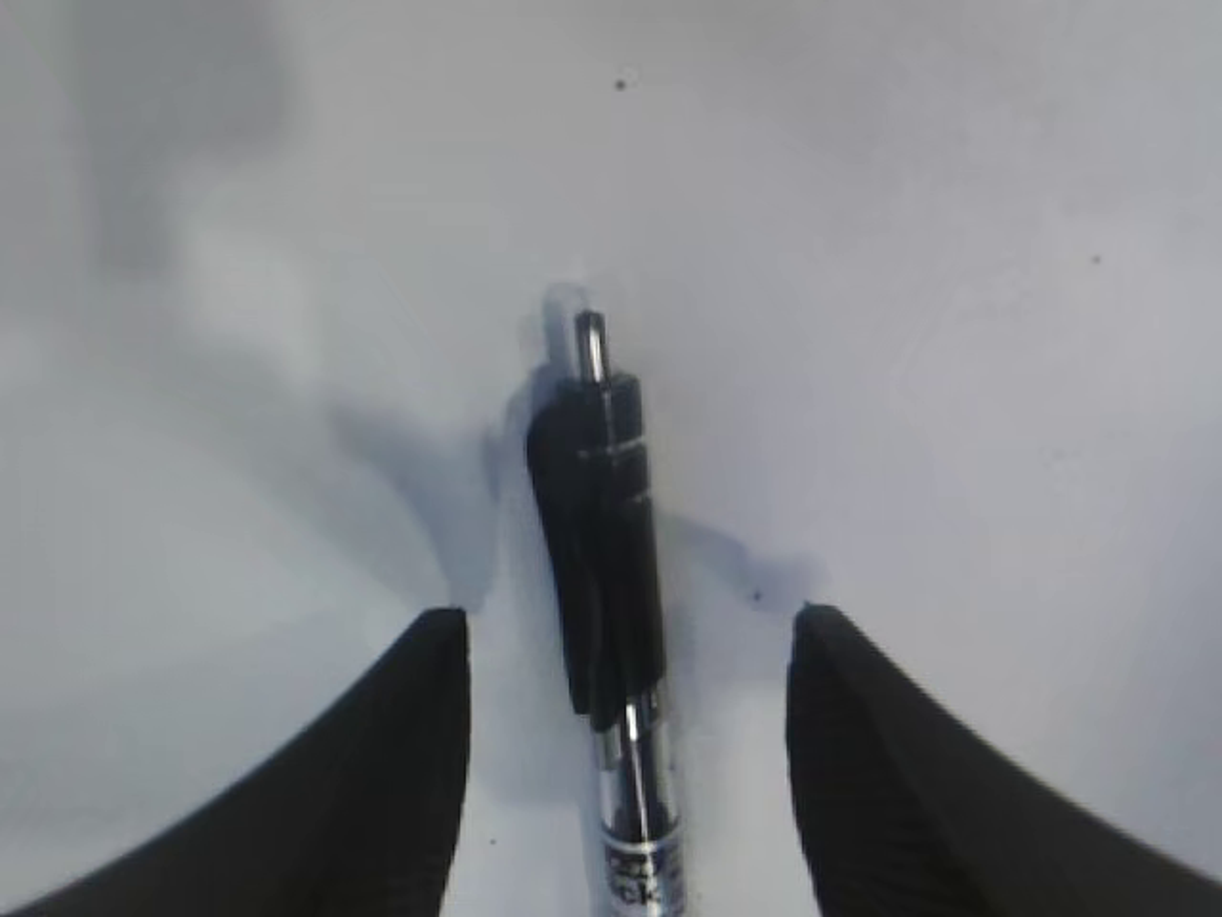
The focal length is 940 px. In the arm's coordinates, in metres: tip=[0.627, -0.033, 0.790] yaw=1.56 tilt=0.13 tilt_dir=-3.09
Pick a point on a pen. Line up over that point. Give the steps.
Pen: at (587, 459)
Going straight down, the gripper lands at: (629, 646)
Gap right in the picture ≈ -0.006 m
Gap up in the picture ≈ 0.027 m
Picture right, in the arm's axes = (cos(yaw), sin(yaw)) = (cos(1.56), sin(1.56)) = (0.011, 1.000)
Picture up, in the arm's axes = (-sin(yaw), cos(yaw)) = (-1.000, 0.011)
Move = gap right × picture right + gap up × picture up = -0.006 × (0.011, 1.000) + 0.027 × (-1.000, 0.011) = (-0.027, -0.006) m
New position = tip + move = (0.627, -0.033) + (-0.027, -0.006) = (0.600, -0.039) m
Distance to move = √((-0.027)² + (-0.006)²) = 0.028 m
Already lined up (within 0.02 m)? 0.028 ≥ 0.02, so no
